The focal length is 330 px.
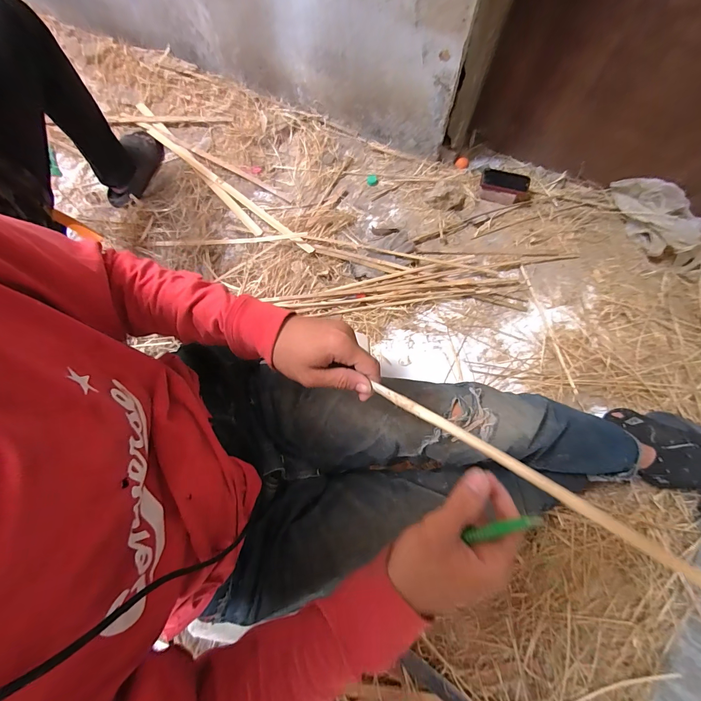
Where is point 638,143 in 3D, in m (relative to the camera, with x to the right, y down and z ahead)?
(0.774, -0.555, 0.874)

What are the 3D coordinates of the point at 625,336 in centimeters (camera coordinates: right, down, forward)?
(72.7, -3.8, 86.2)

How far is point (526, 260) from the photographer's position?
94.1cm

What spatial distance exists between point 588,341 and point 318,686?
0.931m

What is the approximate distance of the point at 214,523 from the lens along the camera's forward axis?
0.378 meters

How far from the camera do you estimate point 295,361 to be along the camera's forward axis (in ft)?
1.083

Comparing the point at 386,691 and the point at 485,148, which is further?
the point at 485,148

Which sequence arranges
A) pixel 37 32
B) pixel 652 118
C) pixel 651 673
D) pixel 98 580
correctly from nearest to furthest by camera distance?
pixel 98 580 → pixel 651 673 → pixel 37 32 → pixel 652 118

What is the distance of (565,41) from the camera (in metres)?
0.804

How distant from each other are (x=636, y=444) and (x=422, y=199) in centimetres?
80.9

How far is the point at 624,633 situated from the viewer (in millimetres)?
656

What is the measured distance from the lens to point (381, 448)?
497 mm

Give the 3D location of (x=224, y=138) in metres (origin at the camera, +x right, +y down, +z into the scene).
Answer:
(-0.423, -0.712, 1.094)

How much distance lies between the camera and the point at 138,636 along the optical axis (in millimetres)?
287

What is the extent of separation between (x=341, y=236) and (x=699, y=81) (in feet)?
2.884

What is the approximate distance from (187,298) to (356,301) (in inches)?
23.02

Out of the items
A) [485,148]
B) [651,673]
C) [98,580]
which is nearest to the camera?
[98,580]

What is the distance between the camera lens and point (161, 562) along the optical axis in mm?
337

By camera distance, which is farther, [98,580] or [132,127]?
[132,127]

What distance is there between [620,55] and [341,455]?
106.7 cm

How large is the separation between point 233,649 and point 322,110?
1.307 meters

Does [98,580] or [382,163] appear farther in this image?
[382,163]

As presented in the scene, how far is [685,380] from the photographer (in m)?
0.788
